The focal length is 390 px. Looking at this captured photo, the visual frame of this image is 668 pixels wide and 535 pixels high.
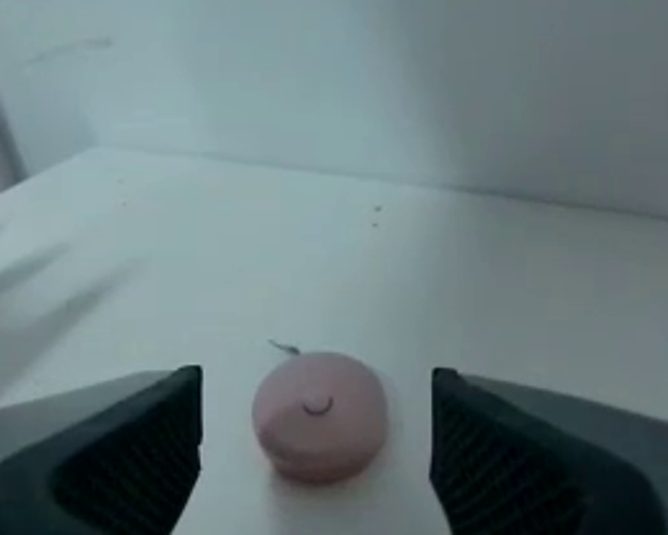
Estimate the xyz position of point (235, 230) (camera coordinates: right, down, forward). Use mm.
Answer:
(-70, -25, 270)

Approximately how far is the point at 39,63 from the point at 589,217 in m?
0.69

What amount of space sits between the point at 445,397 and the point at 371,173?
0.24 metres

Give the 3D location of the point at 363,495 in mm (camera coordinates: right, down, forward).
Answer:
(10, 80, 132)

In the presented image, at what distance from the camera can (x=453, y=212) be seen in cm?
25.8

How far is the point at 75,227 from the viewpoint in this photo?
0.966 ft

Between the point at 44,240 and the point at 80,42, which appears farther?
the point at 80,42

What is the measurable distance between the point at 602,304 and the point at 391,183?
171 millimetres

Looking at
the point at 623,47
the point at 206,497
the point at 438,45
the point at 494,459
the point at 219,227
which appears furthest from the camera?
the point at 219,227

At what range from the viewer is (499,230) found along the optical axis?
236mm

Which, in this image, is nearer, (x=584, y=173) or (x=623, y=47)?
(x=623, y=47)

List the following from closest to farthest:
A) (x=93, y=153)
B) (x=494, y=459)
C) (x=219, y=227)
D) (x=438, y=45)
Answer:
(x=494, y=459)
(x=438, y=45)
(x=219, y=227)
(x=93, y=153)

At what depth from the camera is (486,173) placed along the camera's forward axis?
0.26 m

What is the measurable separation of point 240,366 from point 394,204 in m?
0.16

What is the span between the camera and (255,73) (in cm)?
29.3

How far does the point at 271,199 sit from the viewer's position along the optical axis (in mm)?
298

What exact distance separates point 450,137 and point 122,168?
1.124 ft

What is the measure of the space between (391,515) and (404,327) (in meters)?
0.09

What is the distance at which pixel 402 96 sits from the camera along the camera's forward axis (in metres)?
0.25

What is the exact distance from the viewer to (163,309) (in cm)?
21.4

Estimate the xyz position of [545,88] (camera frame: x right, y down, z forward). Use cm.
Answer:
(13.3, -10.5, 20.6)

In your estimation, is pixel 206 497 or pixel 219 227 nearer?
pixel 206 497

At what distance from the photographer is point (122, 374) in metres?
0.18
